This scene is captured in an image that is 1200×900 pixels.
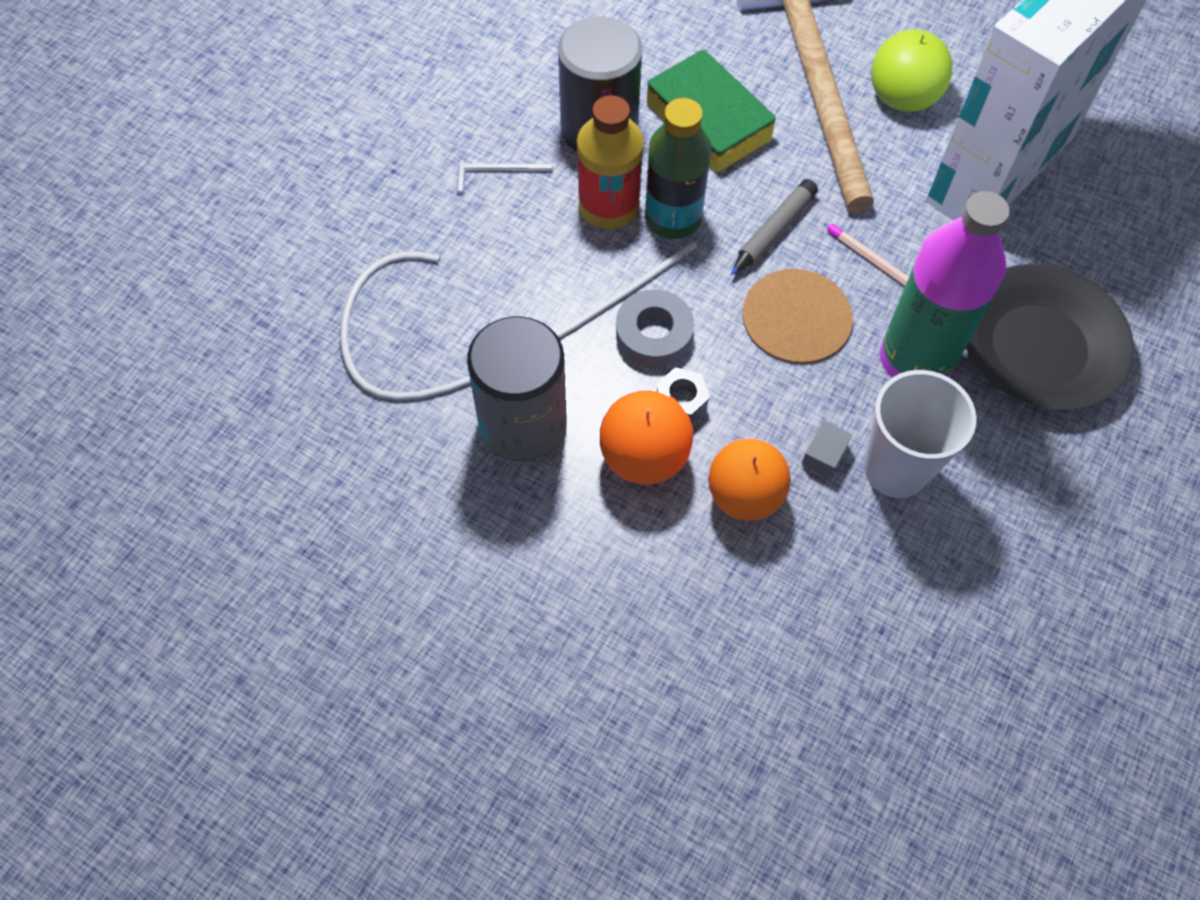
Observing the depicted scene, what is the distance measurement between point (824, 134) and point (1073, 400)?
13.39 inches

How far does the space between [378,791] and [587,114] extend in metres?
0.601

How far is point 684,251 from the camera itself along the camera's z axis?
105.9cm

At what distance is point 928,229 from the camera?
107.9 cm

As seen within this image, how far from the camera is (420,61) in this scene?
1166 millimetres

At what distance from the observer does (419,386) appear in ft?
3.289

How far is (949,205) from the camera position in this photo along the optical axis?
1074 millimetres

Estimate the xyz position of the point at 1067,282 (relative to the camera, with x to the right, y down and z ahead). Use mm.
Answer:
(407, -146, 1034)

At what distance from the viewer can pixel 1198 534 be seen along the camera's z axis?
0.947 meters

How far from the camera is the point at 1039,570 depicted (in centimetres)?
93.2

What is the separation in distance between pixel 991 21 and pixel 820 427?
0.520 m

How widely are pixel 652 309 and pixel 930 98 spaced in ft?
1.127

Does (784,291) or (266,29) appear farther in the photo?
(266,29)

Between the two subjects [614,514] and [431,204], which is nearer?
[614,514]

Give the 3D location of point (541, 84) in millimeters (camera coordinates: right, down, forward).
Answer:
(-57, -356, 1154)

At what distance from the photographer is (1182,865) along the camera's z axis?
834 millimetres

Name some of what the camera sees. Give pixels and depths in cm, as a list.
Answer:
- hex key (497, 168): 110.1 cm
- box (1029, 95): 92.6 cm

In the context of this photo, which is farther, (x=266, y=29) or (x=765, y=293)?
(x=266, y=29)
